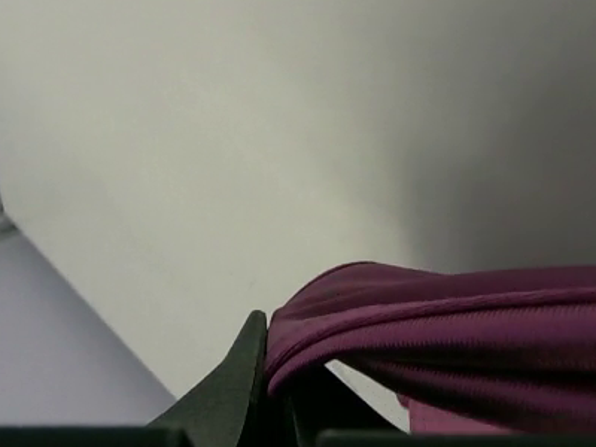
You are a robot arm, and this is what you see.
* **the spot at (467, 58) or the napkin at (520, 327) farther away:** The spot at (467, 58).
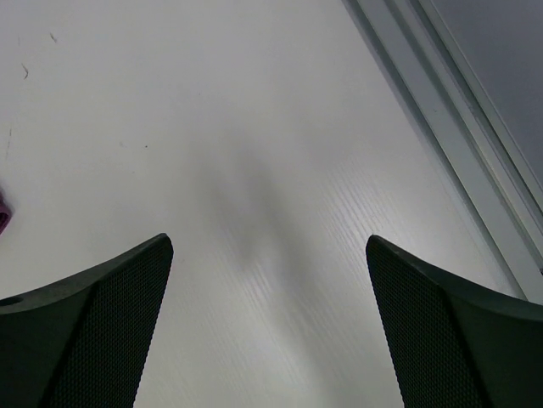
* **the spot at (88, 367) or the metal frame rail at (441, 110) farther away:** The metal frame rail at (441, 110).
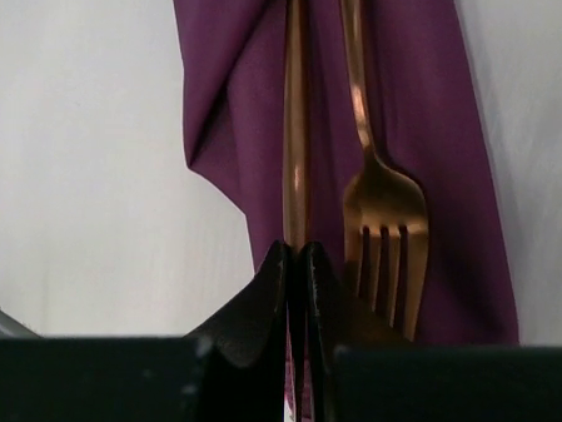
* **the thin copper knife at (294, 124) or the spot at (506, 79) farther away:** The thin copper knife at (294, 124).
